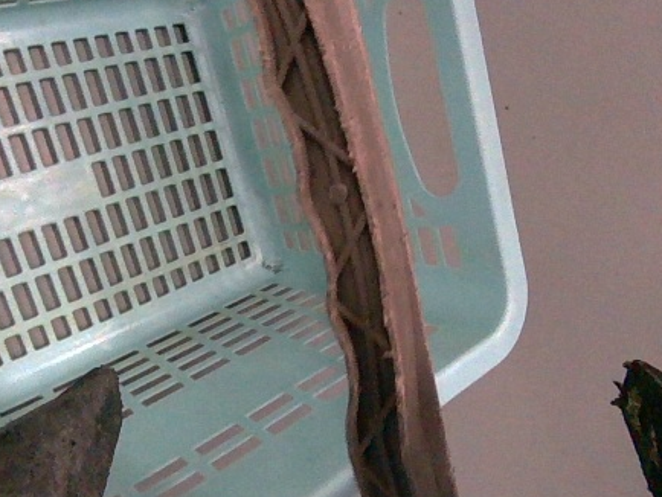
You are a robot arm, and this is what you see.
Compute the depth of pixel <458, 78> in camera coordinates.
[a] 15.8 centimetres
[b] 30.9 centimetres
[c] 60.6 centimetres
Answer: b
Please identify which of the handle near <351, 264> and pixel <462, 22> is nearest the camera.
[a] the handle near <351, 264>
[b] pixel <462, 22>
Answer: a
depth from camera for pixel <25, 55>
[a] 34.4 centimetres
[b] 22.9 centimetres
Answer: a
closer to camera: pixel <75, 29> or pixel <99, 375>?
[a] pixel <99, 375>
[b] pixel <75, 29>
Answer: a
